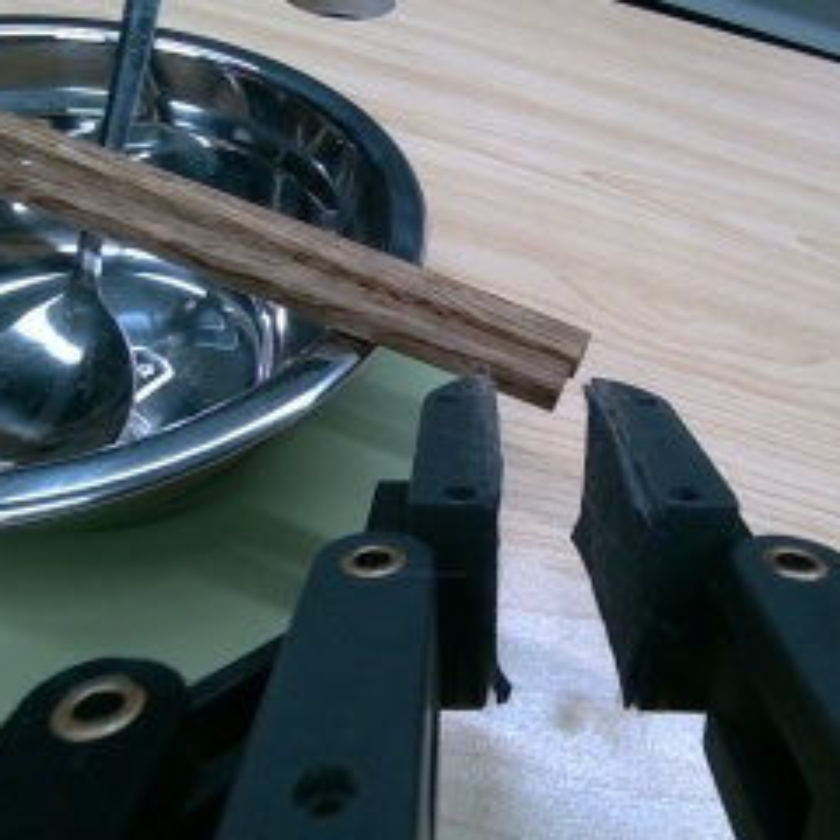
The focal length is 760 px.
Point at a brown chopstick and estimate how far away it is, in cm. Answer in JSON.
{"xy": [390, 302], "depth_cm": 10.0}
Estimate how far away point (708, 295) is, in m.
0.23
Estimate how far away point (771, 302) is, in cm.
22.9
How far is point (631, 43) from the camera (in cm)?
34.7
